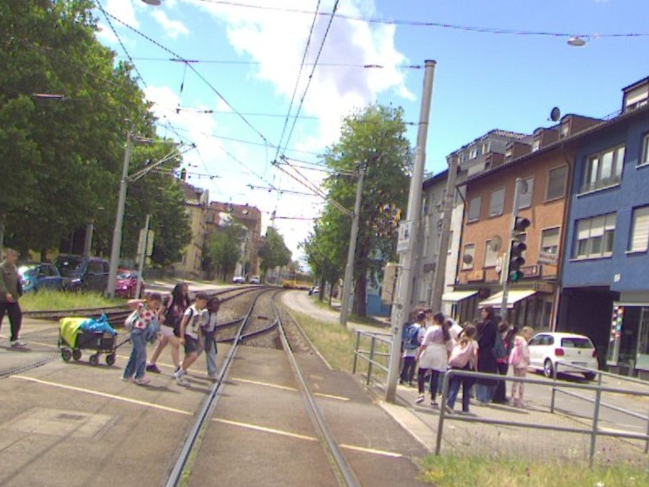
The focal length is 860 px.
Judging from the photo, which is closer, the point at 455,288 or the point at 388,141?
the point at 455,288

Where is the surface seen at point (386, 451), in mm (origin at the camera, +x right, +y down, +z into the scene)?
(683, 2180, 9213)

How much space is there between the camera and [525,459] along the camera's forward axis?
360 inches

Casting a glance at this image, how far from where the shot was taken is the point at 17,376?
12.2 m

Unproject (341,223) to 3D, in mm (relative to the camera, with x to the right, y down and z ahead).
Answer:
(1364, -1353, 65388)

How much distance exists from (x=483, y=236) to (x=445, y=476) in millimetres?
42461

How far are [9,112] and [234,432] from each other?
102ft

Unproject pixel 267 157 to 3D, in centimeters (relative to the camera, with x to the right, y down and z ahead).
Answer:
(-210, -308, 3295)

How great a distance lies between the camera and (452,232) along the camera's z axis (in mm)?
55954

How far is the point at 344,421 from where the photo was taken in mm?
11296

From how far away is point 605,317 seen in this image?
3818 centimetres

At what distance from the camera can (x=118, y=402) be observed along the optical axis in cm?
1054

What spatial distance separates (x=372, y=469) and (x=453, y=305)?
4533 centimetres

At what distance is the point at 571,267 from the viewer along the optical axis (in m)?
37.1

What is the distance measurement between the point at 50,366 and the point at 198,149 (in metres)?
24.1

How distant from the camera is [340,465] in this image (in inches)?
328

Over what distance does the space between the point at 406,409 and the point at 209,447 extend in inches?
211

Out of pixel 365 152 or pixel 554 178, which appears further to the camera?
pixel 365 152

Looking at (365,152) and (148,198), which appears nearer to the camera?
(365,152)

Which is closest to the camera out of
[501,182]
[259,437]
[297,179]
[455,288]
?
[259,437]

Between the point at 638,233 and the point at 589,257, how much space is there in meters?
3.84

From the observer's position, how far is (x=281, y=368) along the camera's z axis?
17.8 m

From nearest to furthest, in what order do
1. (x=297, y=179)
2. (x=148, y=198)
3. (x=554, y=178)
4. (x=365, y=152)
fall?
(x=297, y=179), (x=554, y=178), (x=365, y=152), (x=148, y=198)
